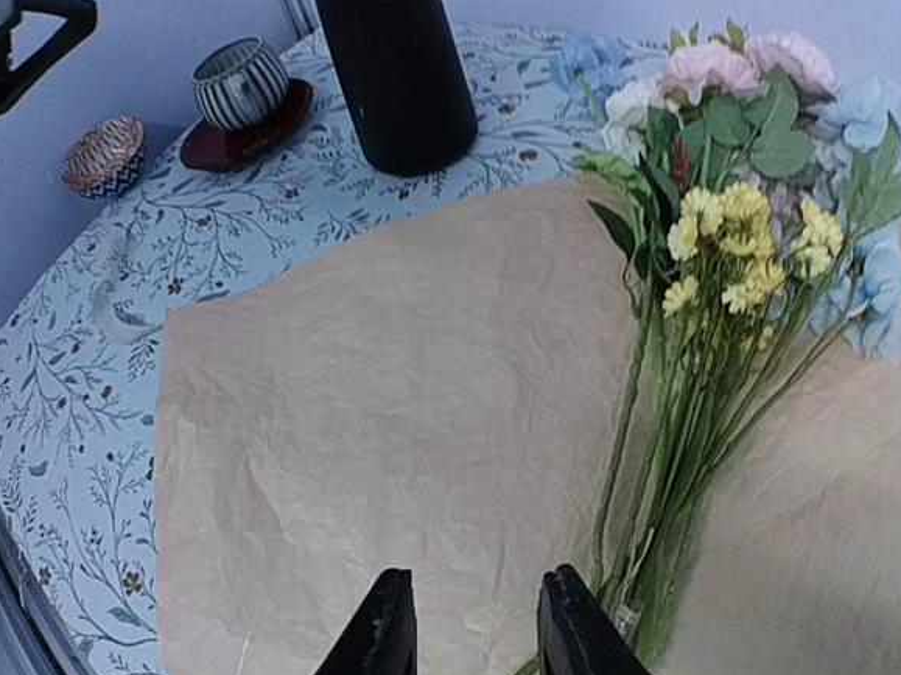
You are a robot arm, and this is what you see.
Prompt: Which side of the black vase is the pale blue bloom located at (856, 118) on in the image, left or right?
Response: right

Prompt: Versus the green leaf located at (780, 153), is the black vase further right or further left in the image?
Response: left

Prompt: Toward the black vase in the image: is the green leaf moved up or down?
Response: up

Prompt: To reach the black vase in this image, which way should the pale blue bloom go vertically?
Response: up

